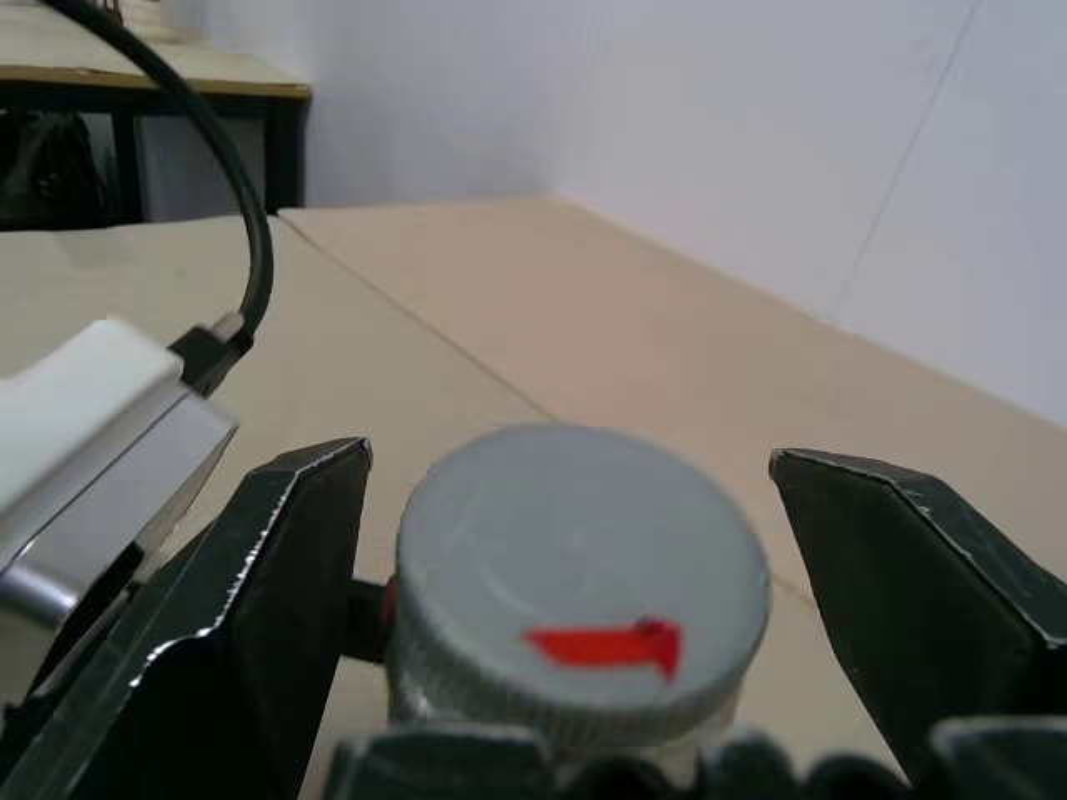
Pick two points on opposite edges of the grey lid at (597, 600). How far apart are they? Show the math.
True size ≈ 4.0 cm
Endpoints: (396, 549), (761, 642)
Size in the image = √((761 - 396)² + (642 - 549)²) = 377 px
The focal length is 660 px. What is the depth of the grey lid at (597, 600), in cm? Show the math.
Distance = focal length · true size / size in the image = 660 · 4.0 / 377 = 7.0 cm
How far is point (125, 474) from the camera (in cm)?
10.2
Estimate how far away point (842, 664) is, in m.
0.08
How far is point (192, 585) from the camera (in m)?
0.06
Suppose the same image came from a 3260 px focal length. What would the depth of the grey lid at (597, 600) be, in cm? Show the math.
Distance = focal length · true size / size in the image = 3260 · 4.0 / 377 = 34.6 cm
